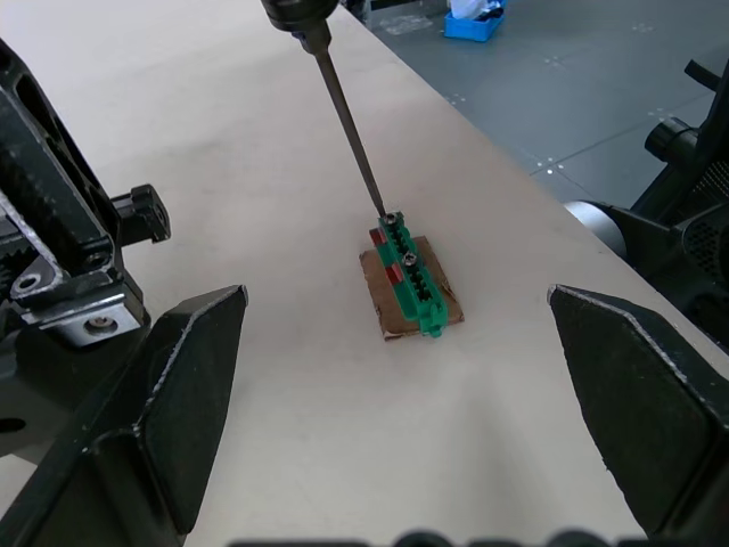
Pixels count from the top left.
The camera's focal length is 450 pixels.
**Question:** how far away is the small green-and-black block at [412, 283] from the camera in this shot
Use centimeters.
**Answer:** About 14.5 centimeters

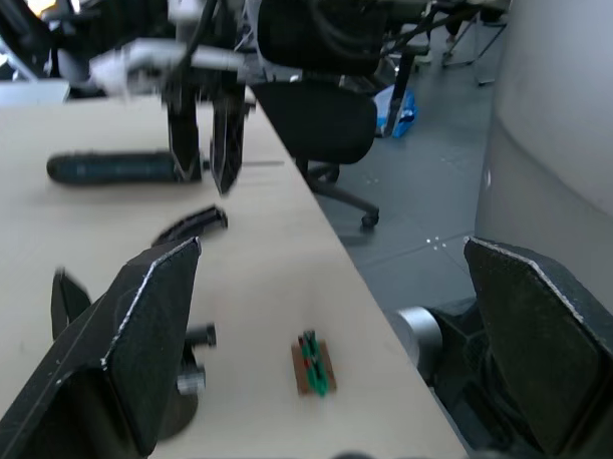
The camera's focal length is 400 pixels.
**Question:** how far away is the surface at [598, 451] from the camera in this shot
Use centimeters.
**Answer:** About 6.1 centimeters

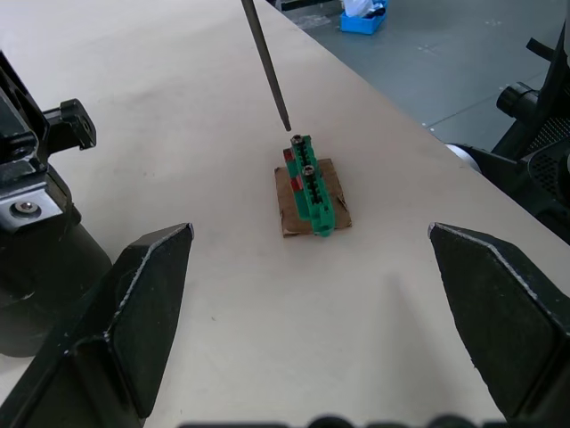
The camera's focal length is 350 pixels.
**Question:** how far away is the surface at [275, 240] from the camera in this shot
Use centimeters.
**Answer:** About 14.1 centimeters

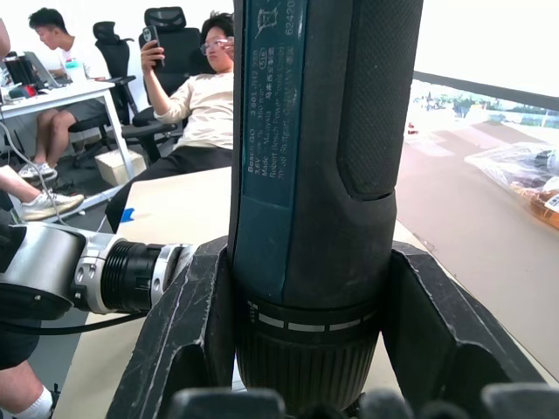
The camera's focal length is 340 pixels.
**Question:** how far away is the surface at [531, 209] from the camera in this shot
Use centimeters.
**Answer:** About 45.2 centimeters

